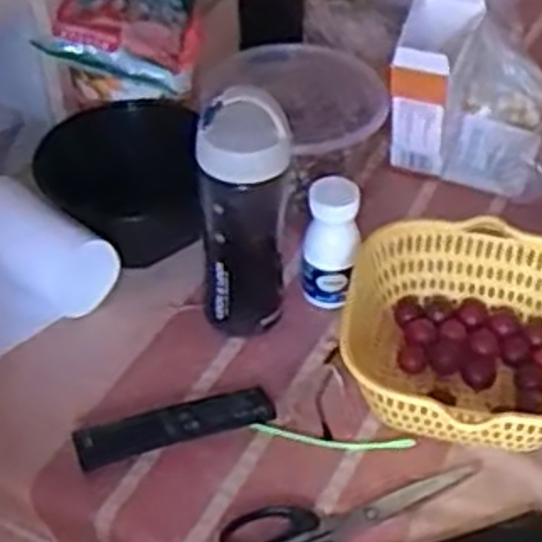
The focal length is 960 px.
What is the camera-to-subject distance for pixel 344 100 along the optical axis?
3.152ft

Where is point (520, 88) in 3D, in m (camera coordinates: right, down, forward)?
(0.259, -0.188, 0.999)

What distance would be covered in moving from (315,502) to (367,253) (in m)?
0.207

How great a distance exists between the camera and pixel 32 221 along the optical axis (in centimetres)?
79.6

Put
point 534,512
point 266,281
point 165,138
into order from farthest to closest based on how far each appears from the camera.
point 165,138 > point 266,281 > point 534,512

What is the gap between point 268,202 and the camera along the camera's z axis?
0.691m

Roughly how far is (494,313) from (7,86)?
607 millimetres

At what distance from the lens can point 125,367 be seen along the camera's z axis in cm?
77.1

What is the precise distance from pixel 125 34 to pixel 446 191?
33.8 cm

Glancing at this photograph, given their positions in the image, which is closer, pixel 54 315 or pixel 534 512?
pixel 534 512

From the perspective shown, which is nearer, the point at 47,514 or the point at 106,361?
the point at 47,514

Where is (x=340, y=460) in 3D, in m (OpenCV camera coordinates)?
(0.052, 0.140, 0.704)

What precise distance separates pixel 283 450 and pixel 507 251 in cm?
24.5

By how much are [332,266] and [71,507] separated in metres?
0.278

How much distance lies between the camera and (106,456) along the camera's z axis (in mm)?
692

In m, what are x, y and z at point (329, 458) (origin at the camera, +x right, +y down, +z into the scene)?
(0.043, 0.139, 0.704)

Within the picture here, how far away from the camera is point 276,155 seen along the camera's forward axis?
0.675 metres

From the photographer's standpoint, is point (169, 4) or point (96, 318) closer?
point (96, 318)

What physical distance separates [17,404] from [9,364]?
0.039m

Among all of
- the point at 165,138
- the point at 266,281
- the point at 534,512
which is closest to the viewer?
the point at 534,512

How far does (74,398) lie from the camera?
2.457 ft

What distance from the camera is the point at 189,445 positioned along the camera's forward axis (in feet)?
2.332

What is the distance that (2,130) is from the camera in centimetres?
109.7
